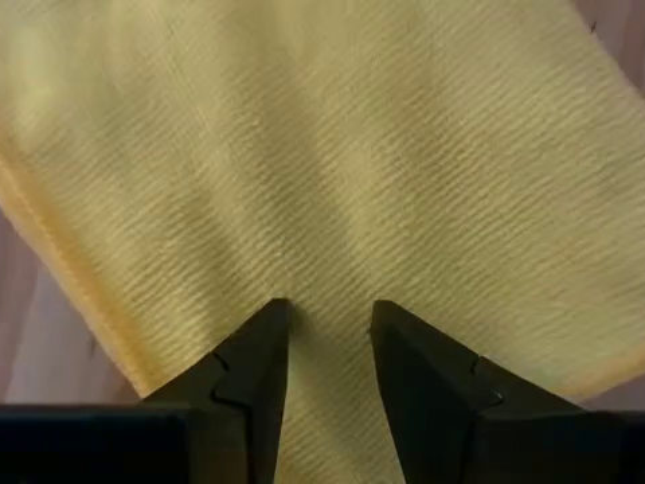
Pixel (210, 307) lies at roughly 0.11 metres from the camera.
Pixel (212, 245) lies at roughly 0.11 metres from the camera.
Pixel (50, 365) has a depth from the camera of 0.11 metres.
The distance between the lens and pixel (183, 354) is 0.11 metres.
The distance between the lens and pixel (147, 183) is 0.11 metres.
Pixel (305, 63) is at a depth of 0.11 metres.
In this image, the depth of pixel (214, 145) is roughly 0.11 metres.
